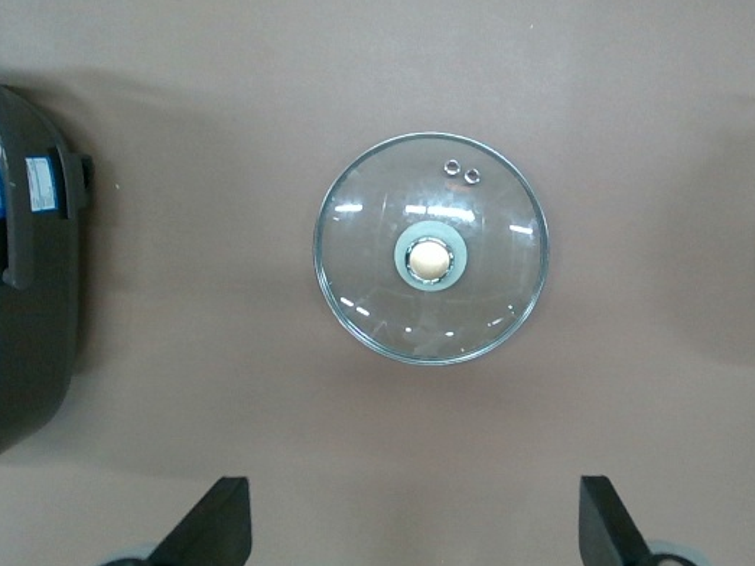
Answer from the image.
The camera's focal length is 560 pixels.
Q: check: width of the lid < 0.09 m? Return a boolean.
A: False
